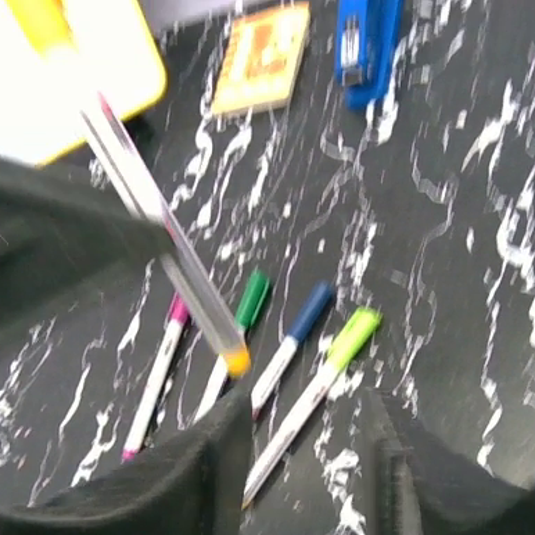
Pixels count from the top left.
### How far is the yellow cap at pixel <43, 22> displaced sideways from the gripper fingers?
left by 5.9 centimetres

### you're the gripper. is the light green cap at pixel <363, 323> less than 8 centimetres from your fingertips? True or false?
false

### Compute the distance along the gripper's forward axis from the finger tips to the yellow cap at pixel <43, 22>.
approximately 5.5 centimetres

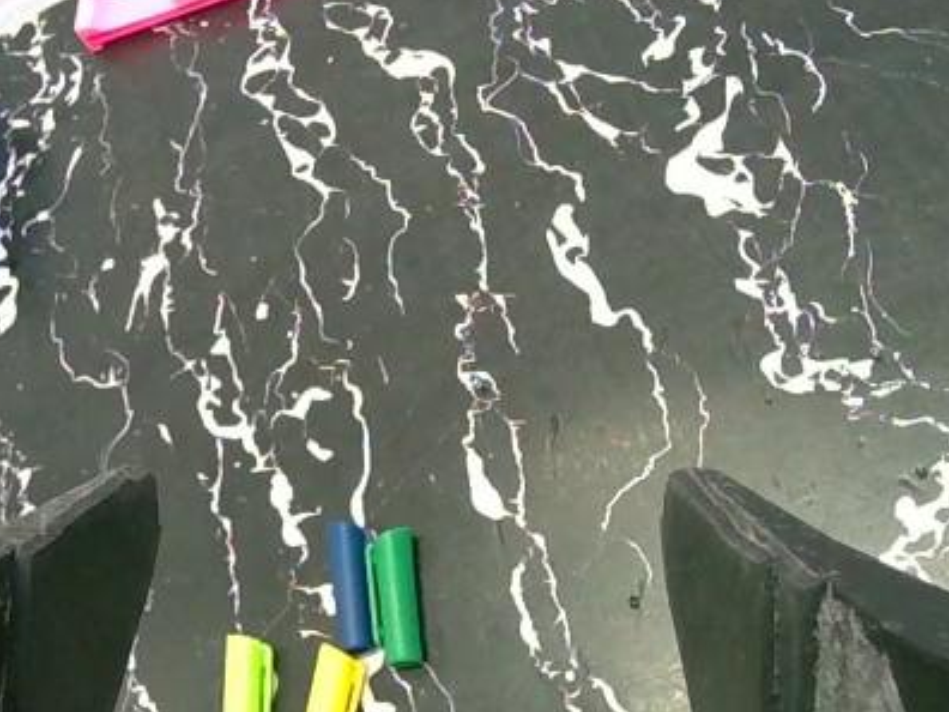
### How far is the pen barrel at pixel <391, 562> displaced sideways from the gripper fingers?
left by 1.2 centimetres

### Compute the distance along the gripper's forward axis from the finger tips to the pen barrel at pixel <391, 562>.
approximately 6.1 centimetres

